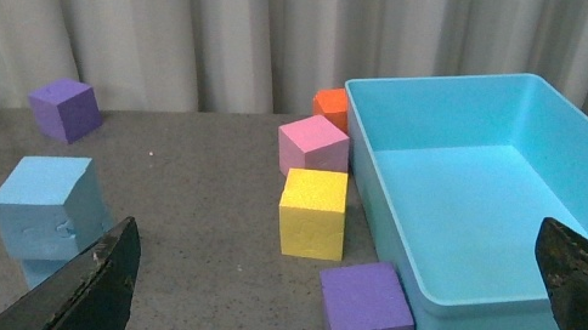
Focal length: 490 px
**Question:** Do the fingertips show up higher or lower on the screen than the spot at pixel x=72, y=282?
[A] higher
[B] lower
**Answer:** A

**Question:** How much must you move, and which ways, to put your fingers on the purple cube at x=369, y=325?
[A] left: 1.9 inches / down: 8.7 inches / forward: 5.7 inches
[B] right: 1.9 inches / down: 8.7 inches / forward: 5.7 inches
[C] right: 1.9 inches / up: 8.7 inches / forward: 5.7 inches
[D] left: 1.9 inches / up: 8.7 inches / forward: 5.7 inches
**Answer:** B

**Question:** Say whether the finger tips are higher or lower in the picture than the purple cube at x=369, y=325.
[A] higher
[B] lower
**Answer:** A

